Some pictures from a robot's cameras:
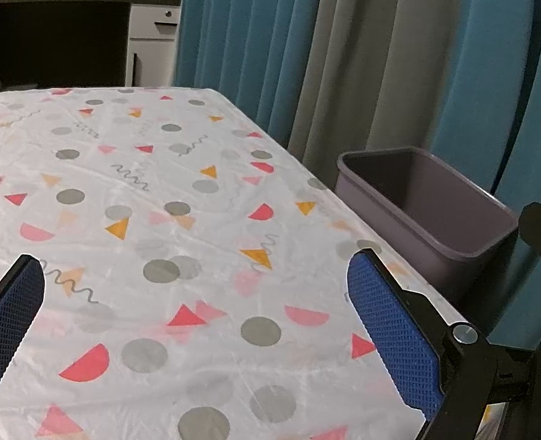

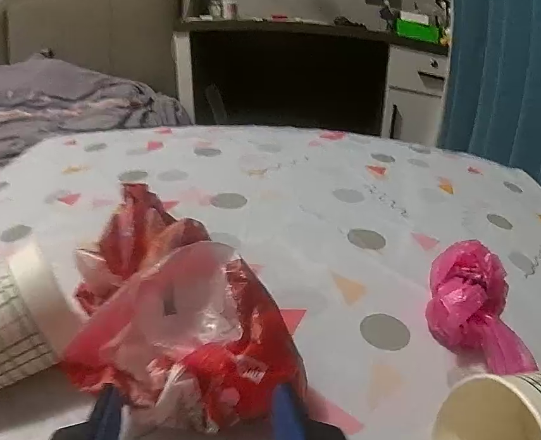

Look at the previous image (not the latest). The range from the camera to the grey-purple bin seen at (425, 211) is 621 millimeters.
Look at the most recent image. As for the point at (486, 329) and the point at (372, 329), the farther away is the point at (372, 329).
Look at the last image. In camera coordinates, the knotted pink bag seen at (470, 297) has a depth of 196 millimeters.
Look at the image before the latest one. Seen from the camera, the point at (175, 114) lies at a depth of 622 millimeters.
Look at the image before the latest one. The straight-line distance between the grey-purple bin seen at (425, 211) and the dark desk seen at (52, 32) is 1597 millimeters.
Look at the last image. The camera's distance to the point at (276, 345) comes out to 147 millimeters.
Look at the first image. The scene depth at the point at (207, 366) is 251 millimeters.
